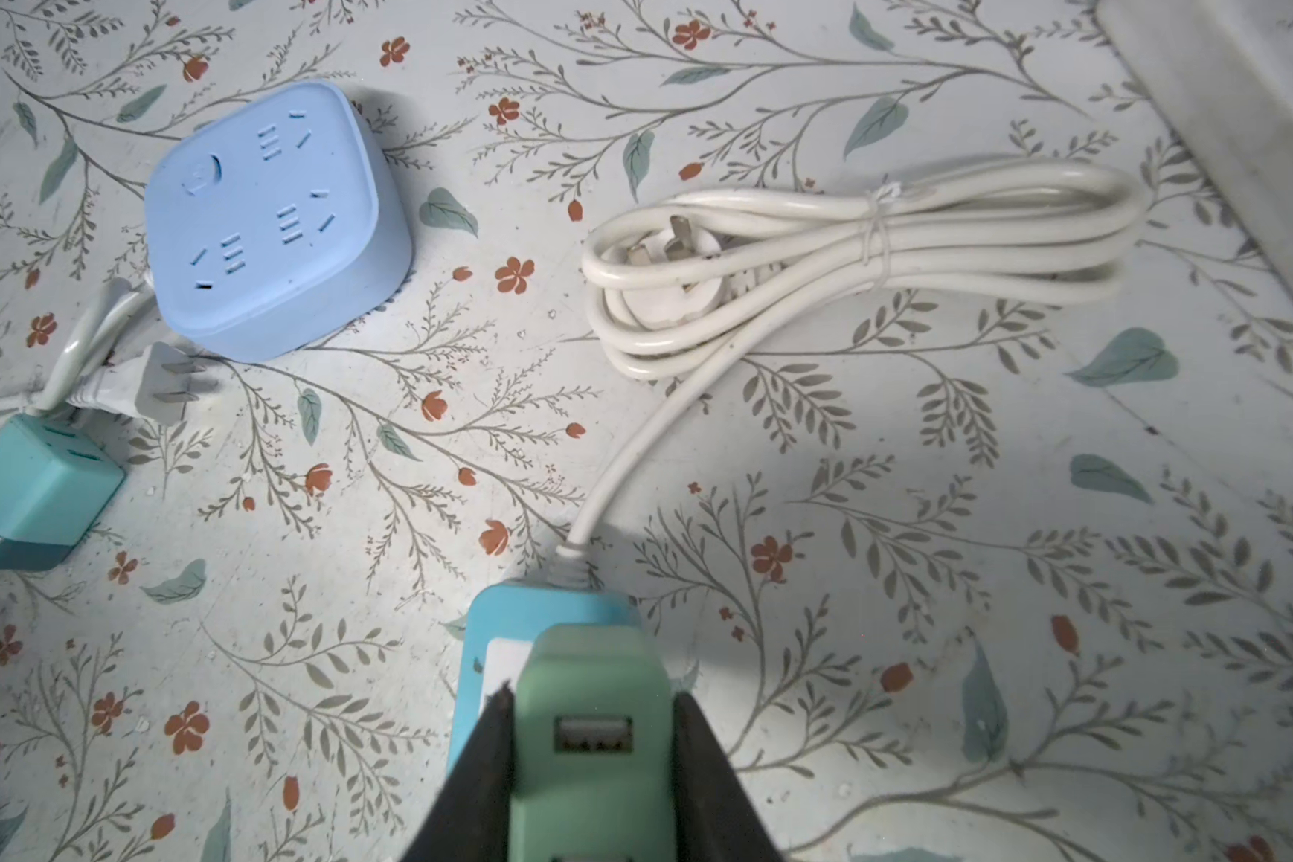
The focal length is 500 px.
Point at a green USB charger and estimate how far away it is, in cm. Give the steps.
Location: (594, 810)
Edges: (515, 758), (671, 758)
Span in pixels = 671 - 515 = 156 px
Actual span ≈ 2.4 cm
Distance = focal length * actual span / span in pixels = 500 * 2.4 / 156 = 7.7 cm
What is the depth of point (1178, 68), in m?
0.17
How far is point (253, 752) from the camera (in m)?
0.18
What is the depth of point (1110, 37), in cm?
19.3
